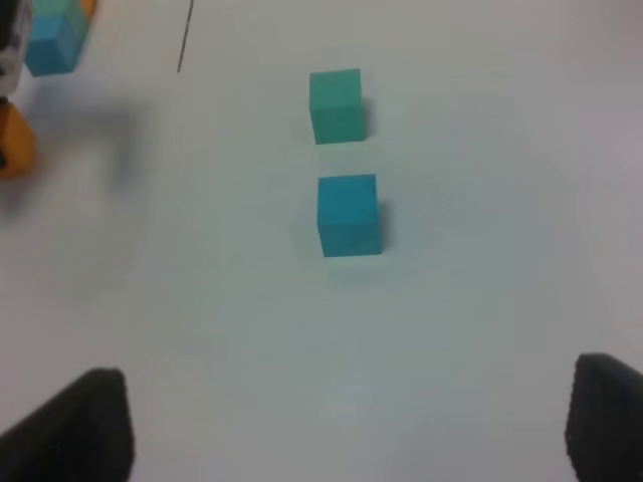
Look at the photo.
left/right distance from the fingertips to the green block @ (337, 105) right by 1.7 centimetres
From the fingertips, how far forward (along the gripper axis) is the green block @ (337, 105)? 34.1 centimetres
